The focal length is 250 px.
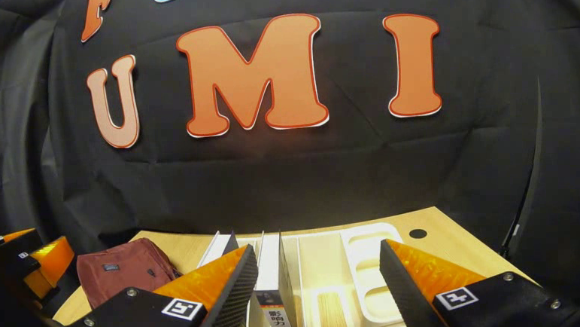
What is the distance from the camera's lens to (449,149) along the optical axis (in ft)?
1.94

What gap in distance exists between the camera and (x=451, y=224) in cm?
59.5

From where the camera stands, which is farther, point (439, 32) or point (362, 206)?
point (362, 206)

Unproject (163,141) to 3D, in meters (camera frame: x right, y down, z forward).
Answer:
(-0.347, -0.061, 0.593)

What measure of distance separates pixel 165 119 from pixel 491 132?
0.95 metres

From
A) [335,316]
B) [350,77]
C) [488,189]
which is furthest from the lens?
[488,189]

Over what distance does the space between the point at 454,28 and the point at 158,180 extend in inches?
38.93

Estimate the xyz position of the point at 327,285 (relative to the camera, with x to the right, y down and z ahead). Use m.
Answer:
(0.077, 0.306, 0.464)

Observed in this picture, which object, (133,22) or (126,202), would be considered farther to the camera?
(126,202)

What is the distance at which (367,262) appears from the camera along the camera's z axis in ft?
1.16

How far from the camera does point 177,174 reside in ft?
2.10

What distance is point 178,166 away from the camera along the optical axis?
626mm

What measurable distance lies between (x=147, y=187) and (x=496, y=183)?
1160 mm

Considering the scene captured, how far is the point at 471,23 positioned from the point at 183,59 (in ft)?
2.61

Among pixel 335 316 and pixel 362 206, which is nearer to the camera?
pixel 335 316

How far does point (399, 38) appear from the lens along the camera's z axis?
18.10 inches

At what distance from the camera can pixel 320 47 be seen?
48.1 centimetres

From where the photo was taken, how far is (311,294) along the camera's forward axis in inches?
18.31

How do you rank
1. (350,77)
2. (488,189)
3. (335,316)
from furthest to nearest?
(488,189), (350,77), (335,316)

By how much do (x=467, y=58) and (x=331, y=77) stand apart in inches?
16.13

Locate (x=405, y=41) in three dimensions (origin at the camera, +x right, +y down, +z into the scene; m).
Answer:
(0.276, -0.331, 0.462)

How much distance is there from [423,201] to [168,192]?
0.81 meters

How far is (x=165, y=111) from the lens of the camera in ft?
1.82
